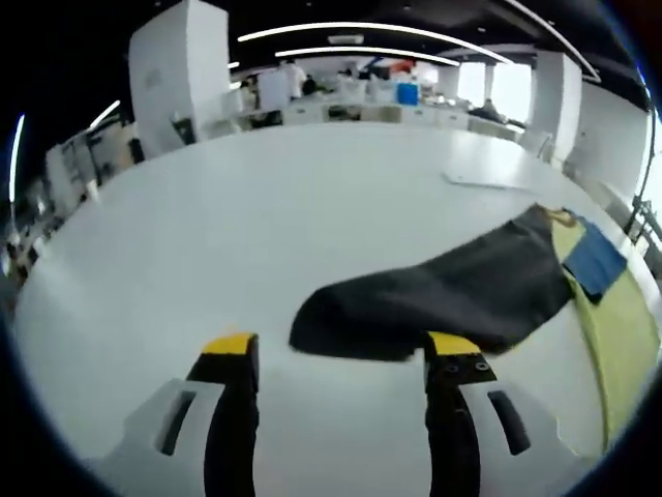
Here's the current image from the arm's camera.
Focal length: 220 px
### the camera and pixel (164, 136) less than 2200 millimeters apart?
Yes.

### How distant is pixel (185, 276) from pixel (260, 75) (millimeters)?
2198 millimeters.

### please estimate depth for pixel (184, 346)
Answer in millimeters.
133 millimeters.

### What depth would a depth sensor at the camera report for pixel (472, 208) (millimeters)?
276 millimeters.

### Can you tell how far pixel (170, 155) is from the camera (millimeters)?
752 millimeters.

